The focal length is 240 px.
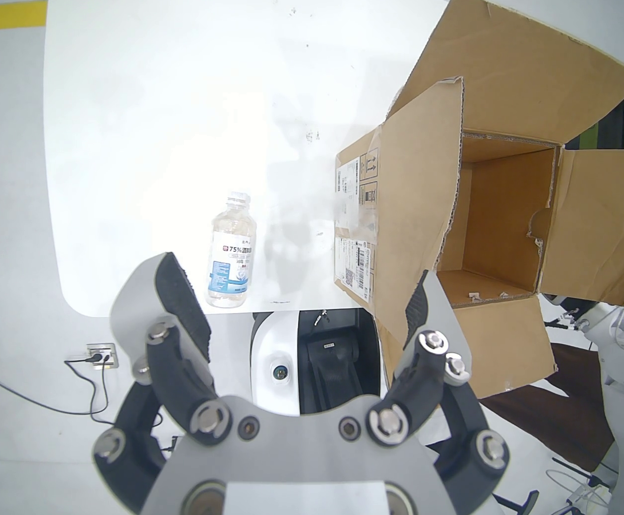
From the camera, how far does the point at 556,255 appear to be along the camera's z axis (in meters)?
0.37

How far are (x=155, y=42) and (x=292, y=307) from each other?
1.571ft

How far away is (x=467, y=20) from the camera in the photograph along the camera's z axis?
0.610ft

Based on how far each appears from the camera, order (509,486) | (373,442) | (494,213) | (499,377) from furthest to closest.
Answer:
(509,486) > (494,213) > (499,377) > (373,442)

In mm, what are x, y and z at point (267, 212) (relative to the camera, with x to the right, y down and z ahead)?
(-78, -78, 409)

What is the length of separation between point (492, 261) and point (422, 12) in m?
0.48

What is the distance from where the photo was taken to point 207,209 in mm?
383

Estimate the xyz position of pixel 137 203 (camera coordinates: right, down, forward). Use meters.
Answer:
(-0.276, -0.085, 0.354)

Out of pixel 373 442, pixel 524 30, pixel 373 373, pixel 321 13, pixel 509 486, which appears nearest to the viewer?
pixel 373 442

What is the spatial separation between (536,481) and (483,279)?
2795mm

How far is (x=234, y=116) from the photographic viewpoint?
36.8 centimetres

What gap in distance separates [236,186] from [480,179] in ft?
1.54

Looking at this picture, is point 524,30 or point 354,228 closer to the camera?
point 524,30

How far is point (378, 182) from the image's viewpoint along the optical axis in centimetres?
27.5

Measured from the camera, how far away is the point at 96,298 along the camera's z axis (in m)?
0.36

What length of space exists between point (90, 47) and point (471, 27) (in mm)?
486

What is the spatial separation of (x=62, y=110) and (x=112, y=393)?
45.58 inches

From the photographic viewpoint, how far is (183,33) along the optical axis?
0.33 m

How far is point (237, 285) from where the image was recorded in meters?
0.36

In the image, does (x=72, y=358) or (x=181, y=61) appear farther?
(x=72, y=358)

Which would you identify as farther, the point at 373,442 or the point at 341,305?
the point at 341,305

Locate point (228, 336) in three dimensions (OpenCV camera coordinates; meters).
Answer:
(-0.377, 0.360, 1.049)

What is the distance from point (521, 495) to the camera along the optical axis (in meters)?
1.73
